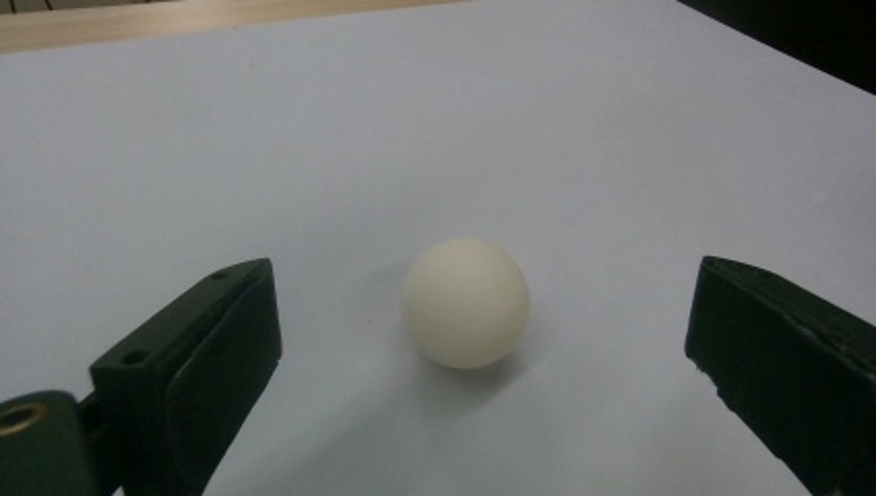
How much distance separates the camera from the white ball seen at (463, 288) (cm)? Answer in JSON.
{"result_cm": 12.5}
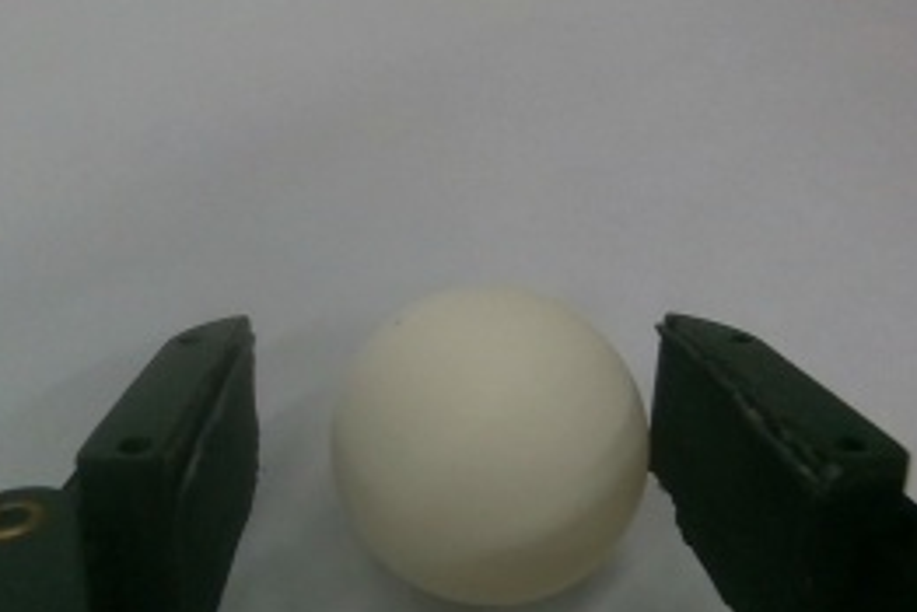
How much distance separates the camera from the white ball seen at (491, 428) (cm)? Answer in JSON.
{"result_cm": 8.3}
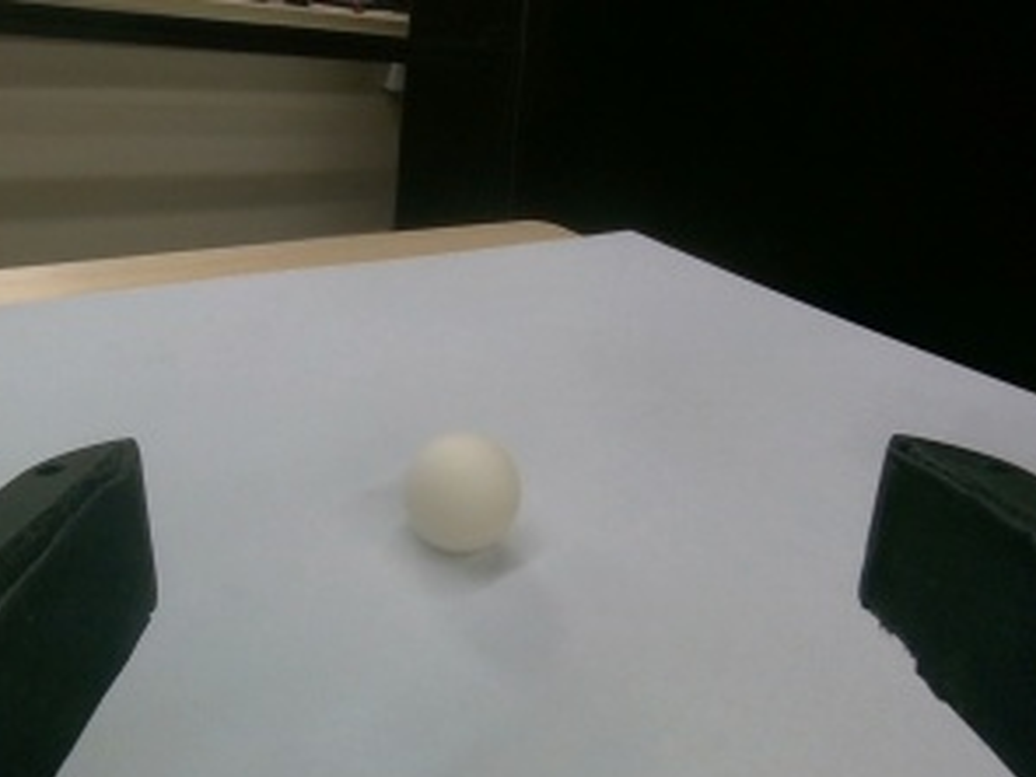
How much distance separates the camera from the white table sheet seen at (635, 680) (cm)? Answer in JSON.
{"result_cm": 22.6}
